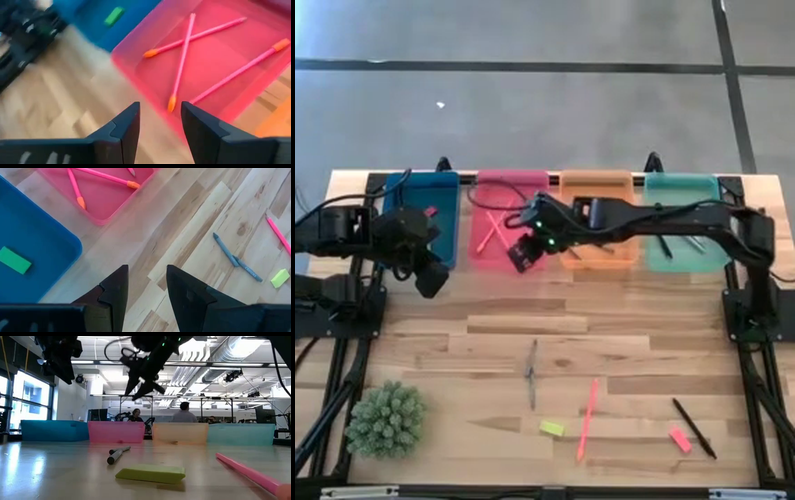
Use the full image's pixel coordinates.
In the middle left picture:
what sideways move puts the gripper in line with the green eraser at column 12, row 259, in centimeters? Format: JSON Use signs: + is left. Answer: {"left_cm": 19.7}
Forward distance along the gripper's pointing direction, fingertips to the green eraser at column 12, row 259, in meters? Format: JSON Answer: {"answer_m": 0.117}
